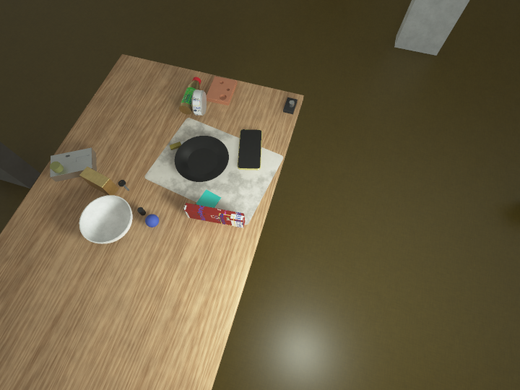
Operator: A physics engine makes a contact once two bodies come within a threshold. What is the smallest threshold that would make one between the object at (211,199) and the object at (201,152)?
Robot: About 2.7 cm
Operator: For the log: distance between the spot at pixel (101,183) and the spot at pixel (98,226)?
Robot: About 12.9 cm
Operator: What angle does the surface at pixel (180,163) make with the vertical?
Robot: About 61°
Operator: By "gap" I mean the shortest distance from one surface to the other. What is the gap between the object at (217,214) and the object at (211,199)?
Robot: About 0.9 cm
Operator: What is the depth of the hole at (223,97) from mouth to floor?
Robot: About 0.9 cm
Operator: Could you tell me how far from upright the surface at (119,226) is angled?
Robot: About 88°
